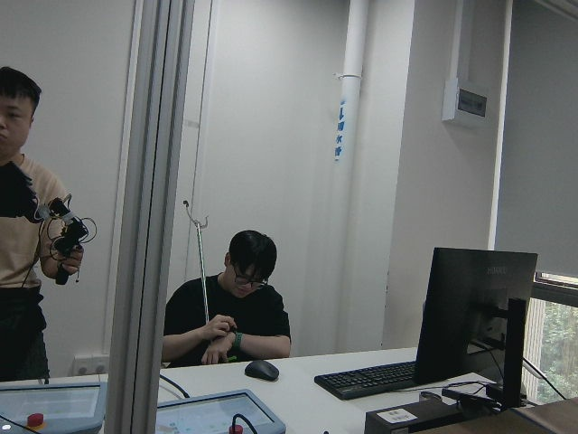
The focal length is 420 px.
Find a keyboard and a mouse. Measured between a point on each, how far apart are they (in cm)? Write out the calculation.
Keyboard: at (372, 380), depth ≈ 127.2 cm
Mouse: at (262, 370), depth ≈ 125.2 cm
Gap across the image ≈ 33.5 cm
Depth gap = 127.2 - 125.2 = 2.0 cm
Total distance = sqrt(gap across the image^2 + depth gap^2) = sqrt(33.5^2 + 2.0^2) = 33.6 cm
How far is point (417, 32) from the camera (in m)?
2.403
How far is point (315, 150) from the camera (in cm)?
288.0
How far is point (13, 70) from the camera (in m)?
1.339
